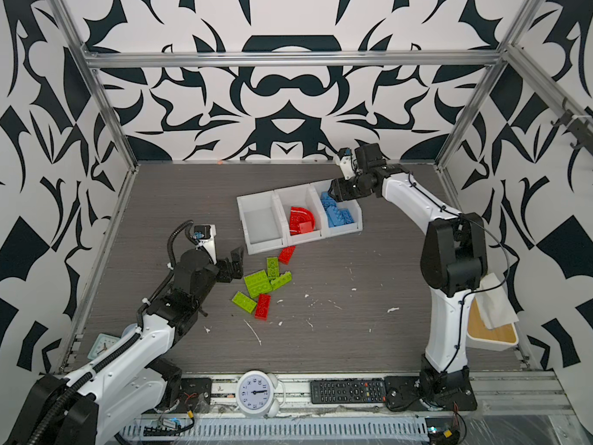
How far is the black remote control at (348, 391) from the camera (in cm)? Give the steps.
Opposite edges: (310, 391), (387, 391)
True span: about 18.0 cm
Span in the image = 387 - 310 = 77 px
Focal length: about 330 px
Depth = focal length * true span / span in the image = 330 * 18.0 / 77 = 77.1 cm
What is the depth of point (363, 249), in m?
1.01
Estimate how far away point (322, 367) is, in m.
0.80
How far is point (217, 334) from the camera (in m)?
0.85
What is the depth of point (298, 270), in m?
0.97
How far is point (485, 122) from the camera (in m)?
1.05
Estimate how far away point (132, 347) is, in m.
0.52
